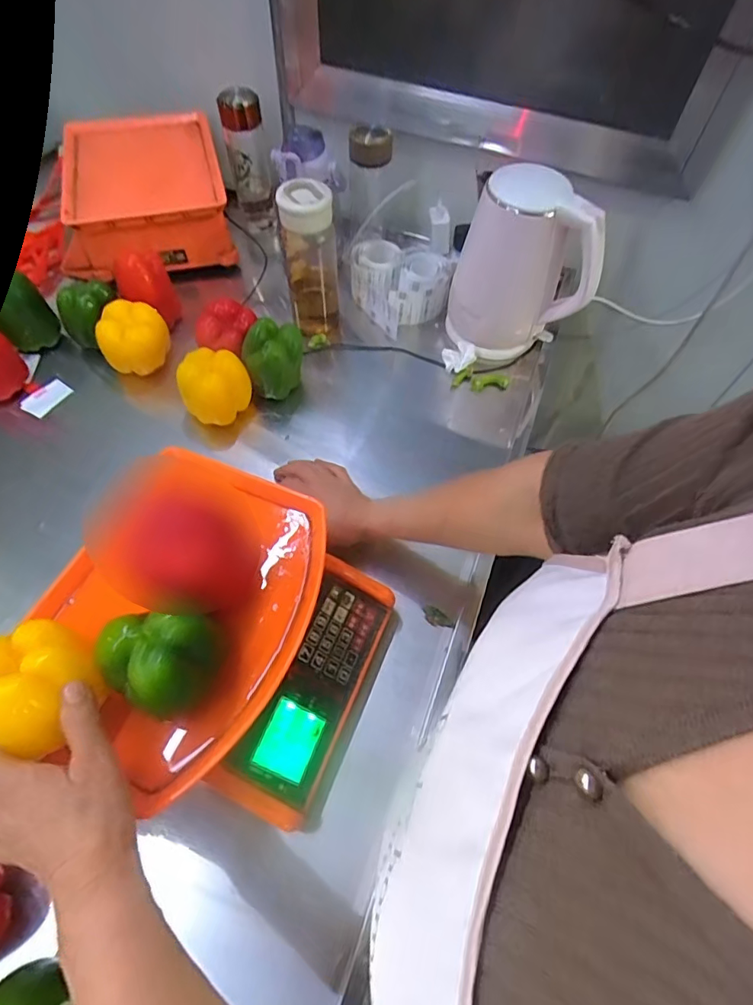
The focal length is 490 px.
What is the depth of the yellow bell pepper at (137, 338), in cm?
70.0
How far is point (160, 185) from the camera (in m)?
0.76
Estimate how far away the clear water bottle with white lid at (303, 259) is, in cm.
70.9
